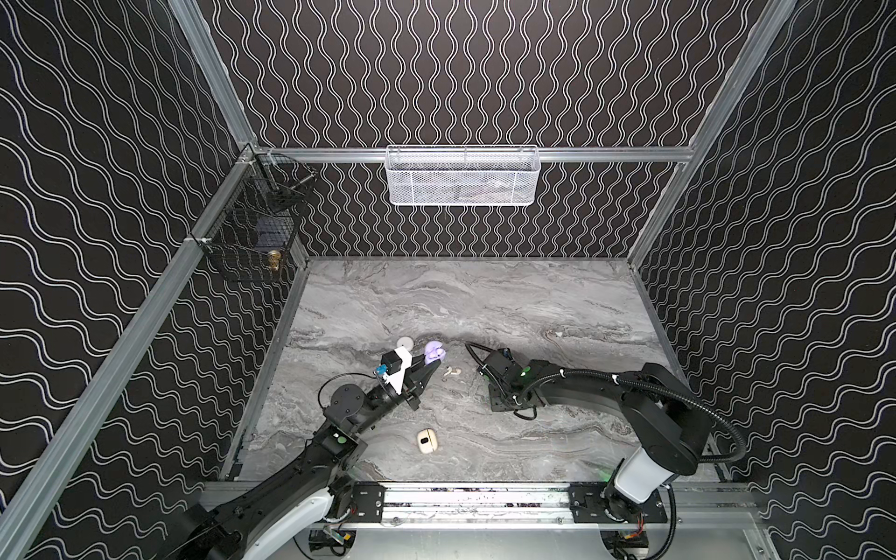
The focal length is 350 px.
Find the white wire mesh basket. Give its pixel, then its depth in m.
(450, 176), 1.039 m
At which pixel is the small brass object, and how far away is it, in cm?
(273, 255), 83.7 cm
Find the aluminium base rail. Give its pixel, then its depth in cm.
(408, 506), 77.0 cm
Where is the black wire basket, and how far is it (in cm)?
(253, 224), 96.2 cm
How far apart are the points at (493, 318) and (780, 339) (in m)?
0.649
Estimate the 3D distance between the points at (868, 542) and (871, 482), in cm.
9.7
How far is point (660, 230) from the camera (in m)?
1.127
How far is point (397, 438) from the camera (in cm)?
85.2
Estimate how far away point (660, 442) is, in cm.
46.2
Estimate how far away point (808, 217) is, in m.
0.636
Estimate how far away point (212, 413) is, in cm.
81.4
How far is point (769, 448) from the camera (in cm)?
71.8
